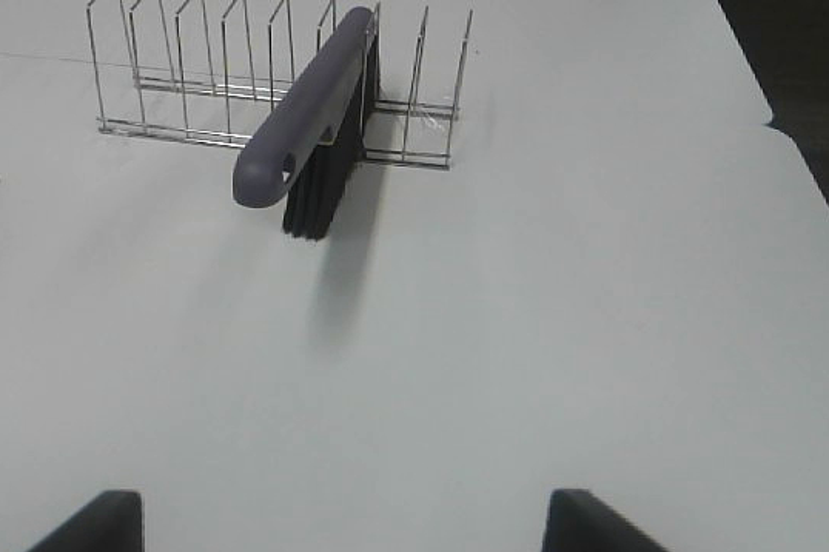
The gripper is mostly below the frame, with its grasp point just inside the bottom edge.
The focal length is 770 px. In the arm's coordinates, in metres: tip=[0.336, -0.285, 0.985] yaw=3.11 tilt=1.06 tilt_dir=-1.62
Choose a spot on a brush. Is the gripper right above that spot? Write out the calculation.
Brush: at (304, 116)
Going straight down, the gripper lands: below the picture
Gap right in the picture: about -0.011 m
Gap up in the picture: about 0.334 m
Picture right, in the arm's axes = (cos(yaw), sin(yaw)) = (cos(3.11), sin(3.11)) = (-1.000, 0.032)
Picture up, in the arm's axes = (-sin(yaw), cos(yaw)) = (-0.032, -1.000)
Move = gap right * picture right + gap up * picture up = -0.011 * (-1.000, 0.032) + 0.334 * (-0.032, -1.000) = (0.000, -0.334) m
Goal = tip + move = (0.336, -0.285) + (0.000, -0.334) = (0.336, -0.619) m
Distance to move = sqrt(0.000^2 + (-0.334)^2) = 0.334 m
Lined up (within 0.02 m)? 0.334 >= 0.02, so no
